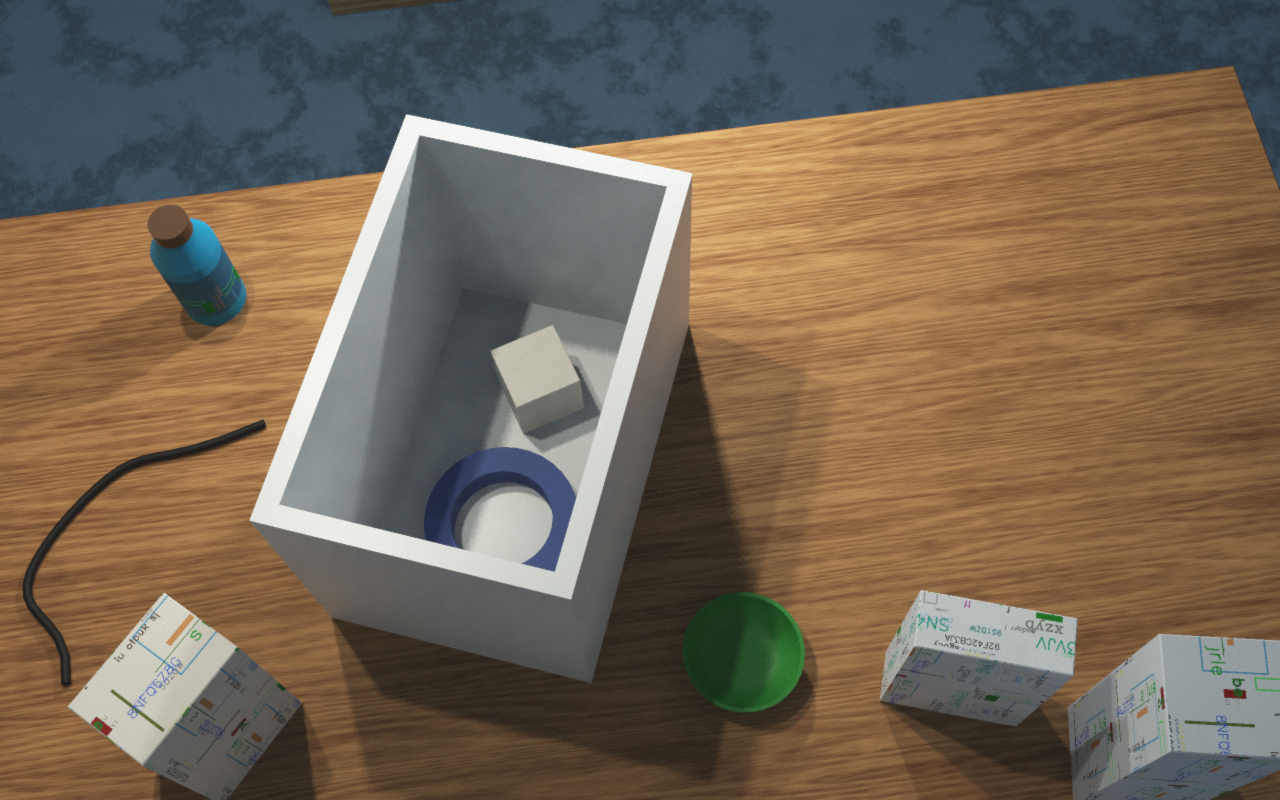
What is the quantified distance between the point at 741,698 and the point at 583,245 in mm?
347

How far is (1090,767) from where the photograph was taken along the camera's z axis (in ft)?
3.091

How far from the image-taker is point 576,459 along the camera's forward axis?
1089 millimetres

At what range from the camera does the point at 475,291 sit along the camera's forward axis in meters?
1.150

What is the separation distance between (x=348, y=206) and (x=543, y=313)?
0.649 ft

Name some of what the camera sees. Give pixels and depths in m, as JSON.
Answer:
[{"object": "block", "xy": [538, 379], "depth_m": 1.060}, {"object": "bottle", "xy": [195, 266], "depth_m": 1.070}]

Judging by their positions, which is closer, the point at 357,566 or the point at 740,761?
the point at 357,566

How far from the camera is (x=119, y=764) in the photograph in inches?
39.58

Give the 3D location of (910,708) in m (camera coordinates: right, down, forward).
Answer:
(0.193, 0.221, 1.009)

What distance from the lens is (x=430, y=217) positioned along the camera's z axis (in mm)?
1020

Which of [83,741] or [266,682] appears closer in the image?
[266,682]

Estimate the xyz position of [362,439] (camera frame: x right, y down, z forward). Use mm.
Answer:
(-193, 27, 980)

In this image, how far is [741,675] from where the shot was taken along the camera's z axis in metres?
1.017

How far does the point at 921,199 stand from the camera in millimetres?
1180

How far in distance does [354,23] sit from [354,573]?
154.2cm

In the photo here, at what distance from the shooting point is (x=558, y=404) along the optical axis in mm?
1079

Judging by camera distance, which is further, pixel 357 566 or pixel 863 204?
pixel 863 204

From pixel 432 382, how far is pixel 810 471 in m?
0.305
